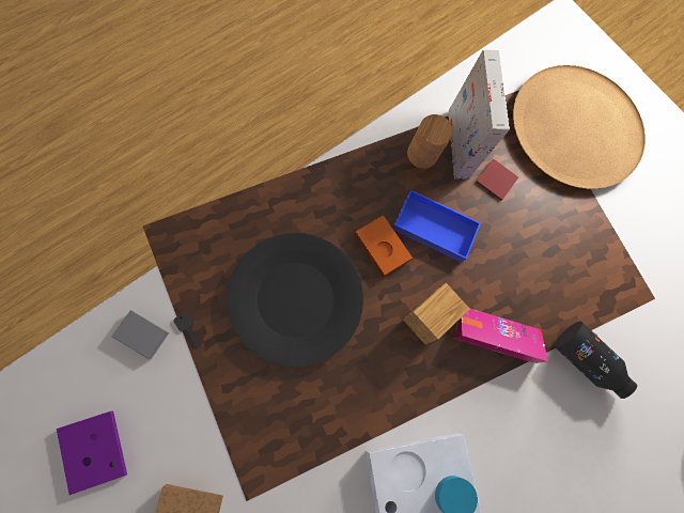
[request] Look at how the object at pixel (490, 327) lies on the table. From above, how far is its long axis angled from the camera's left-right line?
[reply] About 16°
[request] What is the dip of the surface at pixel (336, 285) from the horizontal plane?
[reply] About 21°
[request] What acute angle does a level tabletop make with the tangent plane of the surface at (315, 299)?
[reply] About 0°
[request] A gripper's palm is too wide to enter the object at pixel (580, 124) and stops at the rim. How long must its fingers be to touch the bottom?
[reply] About 1.2 cm
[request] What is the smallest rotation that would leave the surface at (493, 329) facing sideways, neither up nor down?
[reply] About 54°
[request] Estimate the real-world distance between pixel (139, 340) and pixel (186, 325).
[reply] About 6.2 cm
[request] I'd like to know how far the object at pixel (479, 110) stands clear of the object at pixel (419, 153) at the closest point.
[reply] About 2.4 cm
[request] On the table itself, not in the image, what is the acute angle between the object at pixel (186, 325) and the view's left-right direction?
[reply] About 56°
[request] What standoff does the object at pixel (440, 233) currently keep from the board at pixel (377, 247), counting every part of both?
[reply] About 0.5 cm
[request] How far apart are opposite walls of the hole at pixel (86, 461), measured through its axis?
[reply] About 1.1 cm
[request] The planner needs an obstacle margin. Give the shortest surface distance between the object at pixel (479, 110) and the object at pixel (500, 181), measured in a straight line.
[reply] About 1.2 cm
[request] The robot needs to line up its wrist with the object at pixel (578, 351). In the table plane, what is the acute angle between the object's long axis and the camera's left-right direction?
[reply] About 44°
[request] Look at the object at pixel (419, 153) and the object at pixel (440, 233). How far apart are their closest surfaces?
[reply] About 5.1 cm
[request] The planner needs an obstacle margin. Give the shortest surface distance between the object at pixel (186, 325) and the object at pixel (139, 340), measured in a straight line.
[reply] About 1.3 cm
